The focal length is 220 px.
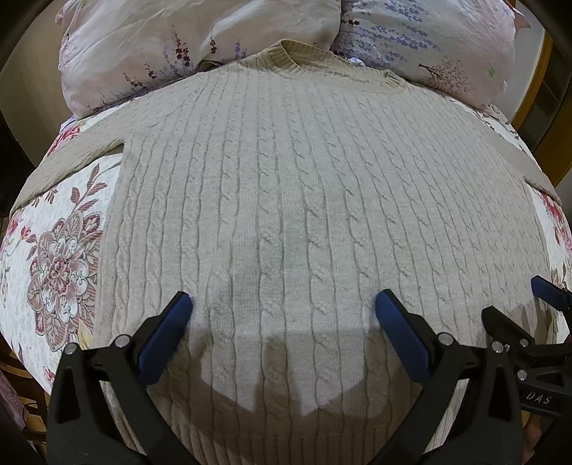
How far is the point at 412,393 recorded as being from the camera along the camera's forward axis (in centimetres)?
8.6

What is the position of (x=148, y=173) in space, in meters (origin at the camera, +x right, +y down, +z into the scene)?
(-0.118, -0.052, 0.156)

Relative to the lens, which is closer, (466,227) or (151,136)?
(466,227)

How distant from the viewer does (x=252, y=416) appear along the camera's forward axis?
0.275ft

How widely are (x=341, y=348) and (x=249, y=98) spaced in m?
0.25

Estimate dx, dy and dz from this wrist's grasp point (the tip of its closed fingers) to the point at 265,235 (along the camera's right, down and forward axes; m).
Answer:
(-0.012, -0.034, 0.000)

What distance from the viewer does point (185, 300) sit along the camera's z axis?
4.08 inches

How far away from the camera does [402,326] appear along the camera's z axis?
3.26 inches

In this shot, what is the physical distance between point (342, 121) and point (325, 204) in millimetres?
107

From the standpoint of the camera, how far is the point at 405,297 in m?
0.11

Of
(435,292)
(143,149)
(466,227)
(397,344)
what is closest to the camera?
(397,344)

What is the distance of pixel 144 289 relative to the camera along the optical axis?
0.11 meters

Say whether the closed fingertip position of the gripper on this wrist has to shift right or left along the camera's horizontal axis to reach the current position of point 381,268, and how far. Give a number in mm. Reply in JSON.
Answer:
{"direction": "right", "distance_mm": 57}

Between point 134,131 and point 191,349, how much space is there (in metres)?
0.24

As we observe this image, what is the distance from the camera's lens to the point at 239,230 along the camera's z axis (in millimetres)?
132

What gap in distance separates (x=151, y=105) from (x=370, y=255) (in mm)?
315

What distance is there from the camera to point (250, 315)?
110 millimetres

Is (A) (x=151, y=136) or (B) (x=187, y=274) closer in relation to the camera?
(B) (x=187, y=274)

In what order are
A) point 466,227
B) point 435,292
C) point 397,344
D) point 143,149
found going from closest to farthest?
point 397,344
point 435,292
point 466,227
point 143,149

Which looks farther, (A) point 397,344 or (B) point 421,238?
(B) point 421,238

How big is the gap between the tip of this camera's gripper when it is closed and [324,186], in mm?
75

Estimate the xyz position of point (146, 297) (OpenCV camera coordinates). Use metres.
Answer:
(-0.086, 0.038, 0.111)

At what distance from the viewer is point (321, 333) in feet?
0.35

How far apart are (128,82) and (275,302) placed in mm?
414

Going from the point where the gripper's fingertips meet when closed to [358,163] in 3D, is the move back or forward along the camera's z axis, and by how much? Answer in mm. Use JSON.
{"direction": "forward", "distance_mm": 31}

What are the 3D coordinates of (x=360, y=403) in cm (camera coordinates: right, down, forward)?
(3.9, 9.0, 8.6)

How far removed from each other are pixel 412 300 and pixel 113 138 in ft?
1.08
